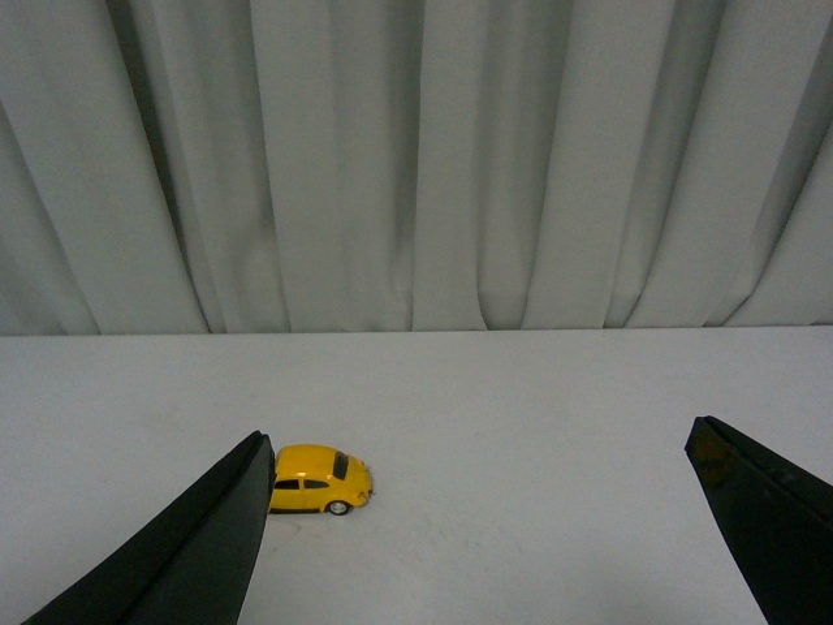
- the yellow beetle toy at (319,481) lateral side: left
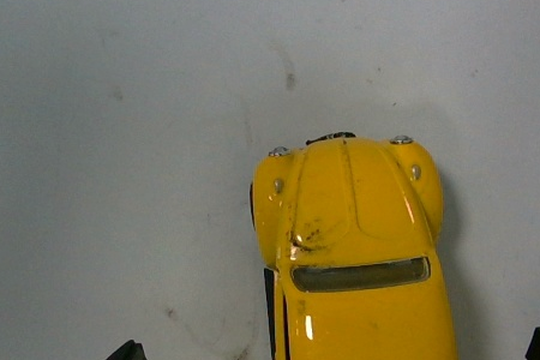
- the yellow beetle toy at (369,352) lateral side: right
